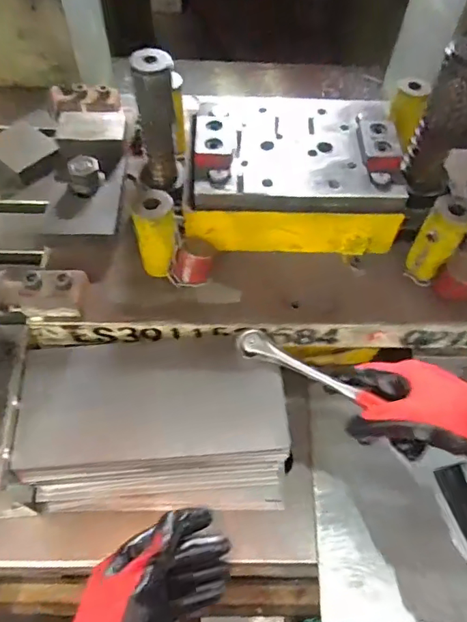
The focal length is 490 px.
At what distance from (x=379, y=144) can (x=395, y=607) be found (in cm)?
48.8

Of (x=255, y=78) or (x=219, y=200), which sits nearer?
(x=219, y=200)

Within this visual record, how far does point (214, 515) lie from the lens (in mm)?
561

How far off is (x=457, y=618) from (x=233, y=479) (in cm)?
26.3

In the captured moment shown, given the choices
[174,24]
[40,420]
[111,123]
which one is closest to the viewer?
[40,420]

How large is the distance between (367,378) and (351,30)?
209.9 cm

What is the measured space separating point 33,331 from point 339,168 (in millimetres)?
373

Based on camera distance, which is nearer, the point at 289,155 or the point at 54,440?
the point at 54,440

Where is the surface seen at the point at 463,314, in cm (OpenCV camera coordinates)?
(25.2, 0.4, 53.3)

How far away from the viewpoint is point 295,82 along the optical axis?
133.9 centimetres

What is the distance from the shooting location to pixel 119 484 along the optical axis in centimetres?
52.5

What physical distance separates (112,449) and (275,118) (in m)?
0.409

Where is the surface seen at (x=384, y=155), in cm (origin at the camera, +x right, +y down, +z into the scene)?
(16.3, -16.8, 52.7)

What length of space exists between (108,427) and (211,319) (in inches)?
6.21

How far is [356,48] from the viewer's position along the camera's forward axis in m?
2.116

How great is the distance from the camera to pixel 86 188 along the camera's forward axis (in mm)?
582

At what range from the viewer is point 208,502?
0.537 meters

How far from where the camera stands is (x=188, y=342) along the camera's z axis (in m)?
0.535

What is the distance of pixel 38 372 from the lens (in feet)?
1.600

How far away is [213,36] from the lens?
2437mm

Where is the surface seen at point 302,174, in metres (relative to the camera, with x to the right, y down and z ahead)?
(0.074, -0.146, 0.521)

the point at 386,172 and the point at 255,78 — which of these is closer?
the point at 386,172

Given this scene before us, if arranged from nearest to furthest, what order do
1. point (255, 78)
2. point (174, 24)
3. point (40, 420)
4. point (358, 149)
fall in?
point (40, 420) → point (358, 149) → point (255, 78) → point (174, 24)
